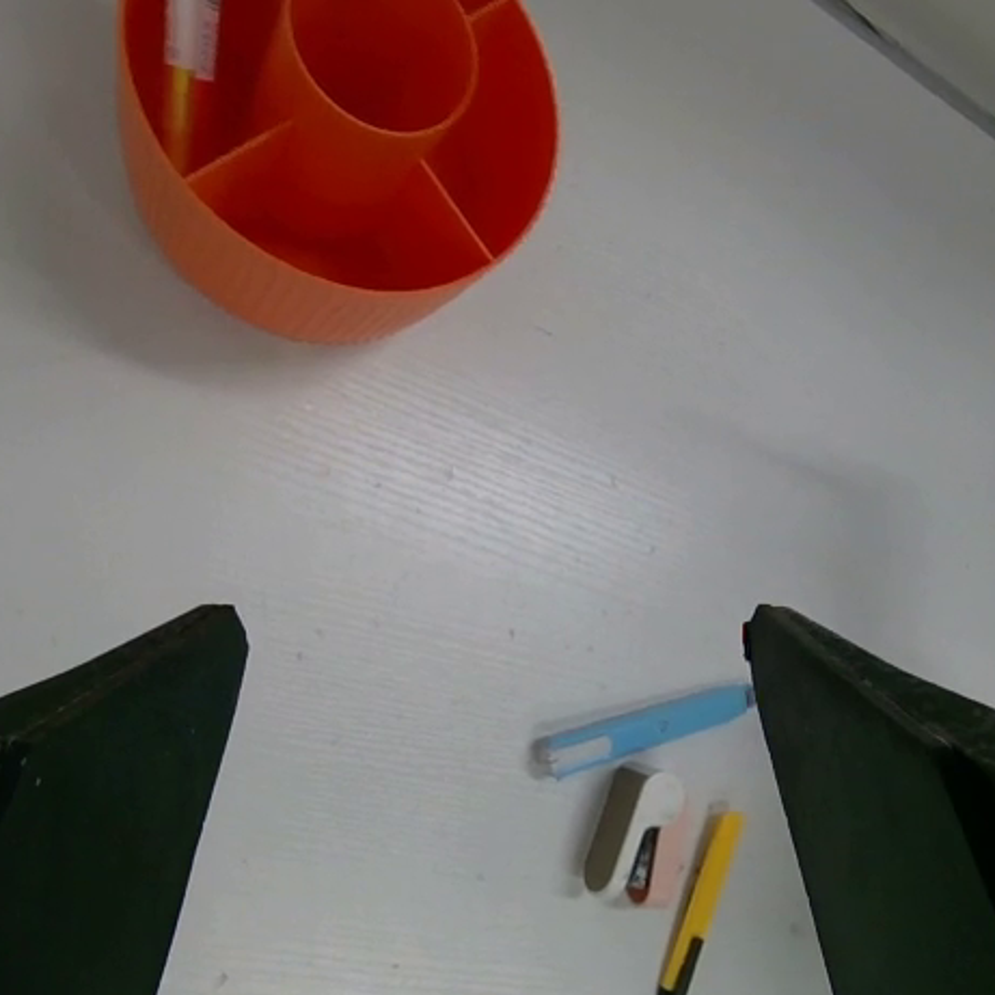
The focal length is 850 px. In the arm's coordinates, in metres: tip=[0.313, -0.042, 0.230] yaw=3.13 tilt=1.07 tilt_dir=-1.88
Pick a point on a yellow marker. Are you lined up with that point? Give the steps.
Yellow marker: at (702, 905)
Spot straight below the gripper: (264, 621)
Offset right in the picture ≈ 0.218 m
Offset up in the picture ≈ -0.144 m
Picture right, in the arm's axes = (cos(yaw), sin(yaw)) = (cos(3.13), sin(3.13)) = (-1.000, 0.012)
Picture up, in the arm's axes = (-sin(yaw), cos(yaw)) = (-0.012, -1.000)
Move = offset right × picture right + offset up × picture up = 0.218 × (-1.000, 0.012) + (-0.144) × (-0.012, -1.000) = (-0.216, 0.147) m
New position = tip + move = (0.313, -0.042) + (-0.216, 0.147) = (0.097, 0.105) m
Distance to move = √((-0.216)² + 0.147²) = 0.261 m
Lined up (within 0.02 m)? 0.261 ≥ 0.02, so no
